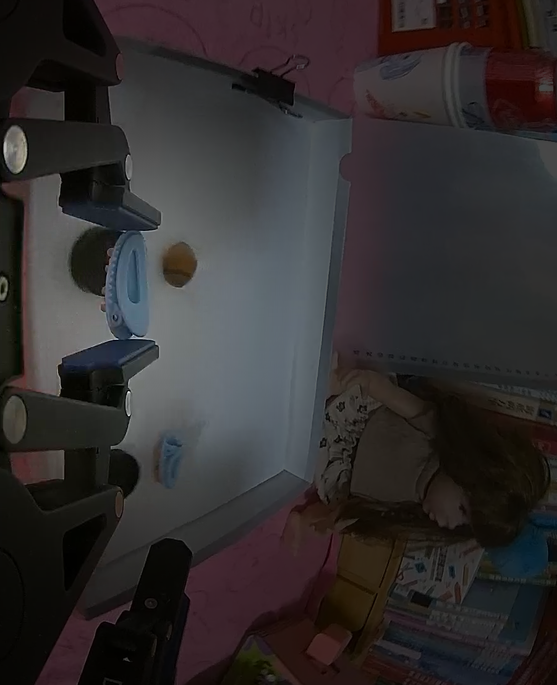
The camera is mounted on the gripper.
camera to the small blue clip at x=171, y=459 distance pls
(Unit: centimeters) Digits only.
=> 27.7
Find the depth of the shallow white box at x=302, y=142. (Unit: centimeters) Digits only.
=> 30.7
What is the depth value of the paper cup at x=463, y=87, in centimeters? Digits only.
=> 29.2
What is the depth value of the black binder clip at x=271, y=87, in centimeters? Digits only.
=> 22.8
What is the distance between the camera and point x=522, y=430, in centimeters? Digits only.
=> 42.3
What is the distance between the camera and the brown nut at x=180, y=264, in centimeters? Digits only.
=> 23.9
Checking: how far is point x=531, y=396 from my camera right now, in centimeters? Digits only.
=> 42.5
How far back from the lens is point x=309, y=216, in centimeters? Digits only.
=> 33.0
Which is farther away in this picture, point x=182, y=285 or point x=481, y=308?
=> point x=481, y=308
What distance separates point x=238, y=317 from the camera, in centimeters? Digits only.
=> 30.4
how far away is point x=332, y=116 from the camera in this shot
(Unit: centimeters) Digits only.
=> 29.5
